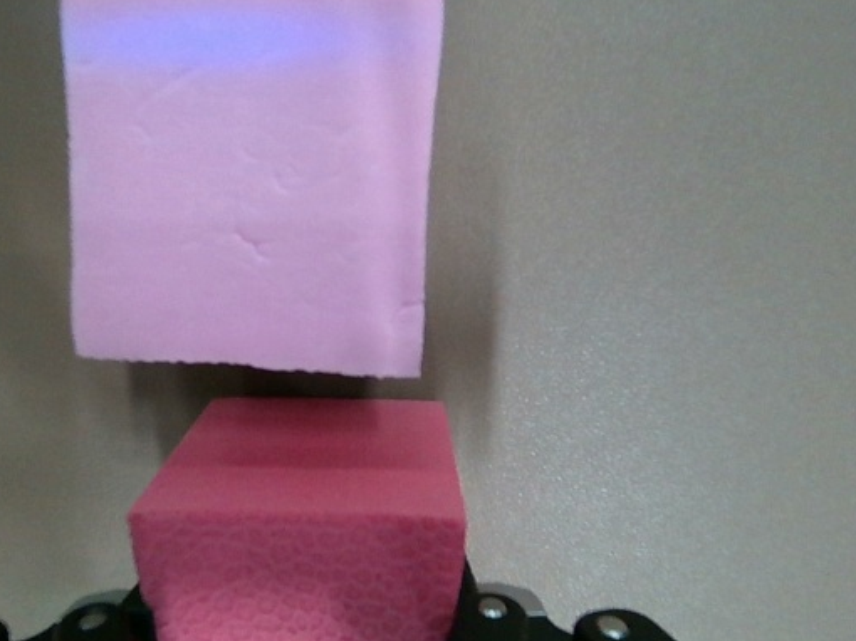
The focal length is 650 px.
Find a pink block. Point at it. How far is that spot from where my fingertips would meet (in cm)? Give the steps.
Where the fingertips would meet: pixel (318, 546), depth: about 16.4 cm
Pink block: pixel (299, 526), depth: about 11.4 cm
Forward = object depth - fingertip depth = 11.4 - 16.4 = -5.0 cm
Right of the fingertips: about 0.0 cm
Down from the fingertips: about -2.2 cm
Straight-line distance = sqrt(forward^2 + right^2 + down^2) = sqrt((-5.0)^2 + 0.0^2 + (-2.2)^2) = 5.5 cm
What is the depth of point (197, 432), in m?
0.149
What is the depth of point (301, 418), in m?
0.157
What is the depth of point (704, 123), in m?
0.155
